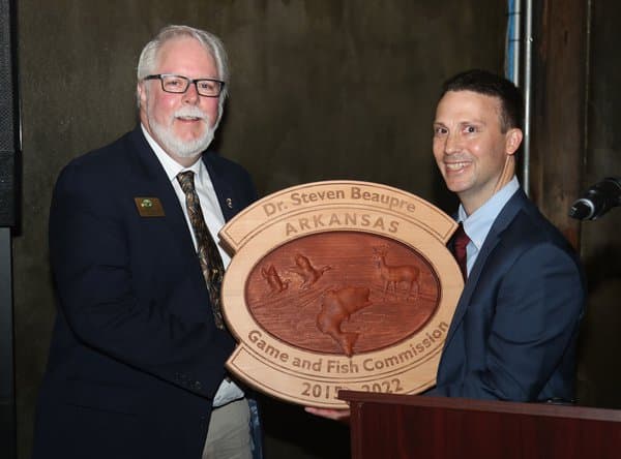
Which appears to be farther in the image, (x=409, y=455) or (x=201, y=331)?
(x=201, y=331)

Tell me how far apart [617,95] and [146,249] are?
2.06m

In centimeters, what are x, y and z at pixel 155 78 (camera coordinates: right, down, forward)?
(-38, -37, 204)

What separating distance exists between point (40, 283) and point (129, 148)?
1027mm

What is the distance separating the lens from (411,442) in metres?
1.30

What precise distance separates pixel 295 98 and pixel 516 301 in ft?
5.72

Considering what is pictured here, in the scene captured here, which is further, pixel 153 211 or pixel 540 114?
pixel 540 114

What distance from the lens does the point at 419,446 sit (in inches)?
51.1

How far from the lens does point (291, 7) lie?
10.1 feet

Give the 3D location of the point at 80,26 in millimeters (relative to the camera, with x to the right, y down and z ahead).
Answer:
(-774, -684, 2779)

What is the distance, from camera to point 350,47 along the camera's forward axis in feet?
10.4

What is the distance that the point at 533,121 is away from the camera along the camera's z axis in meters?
3.33

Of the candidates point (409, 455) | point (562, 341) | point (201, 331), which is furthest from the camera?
point (201, 331)

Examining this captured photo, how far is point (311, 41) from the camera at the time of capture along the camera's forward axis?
312 centimetres

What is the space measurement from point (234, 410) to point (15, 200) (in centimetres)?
84

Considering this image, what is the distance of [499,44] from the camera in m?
3.42

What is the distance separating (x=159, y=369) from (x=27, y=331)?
3.94 ft

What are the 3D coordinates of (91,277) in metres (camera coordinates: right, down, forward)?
(-0.48, 0.11, 1.83)

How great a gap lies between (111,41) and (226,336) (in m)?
1.37

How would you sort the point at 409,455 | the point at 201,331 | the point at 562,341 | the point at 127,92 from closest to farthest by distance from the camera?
the point at 409,455, the point at 562,341, the point at 201,331, the point at 127,92

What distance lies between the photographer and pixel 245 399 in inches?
87.8

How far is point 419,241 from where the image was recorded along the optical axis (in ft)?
5.98

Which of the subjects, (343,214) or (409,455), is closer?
(409,455)
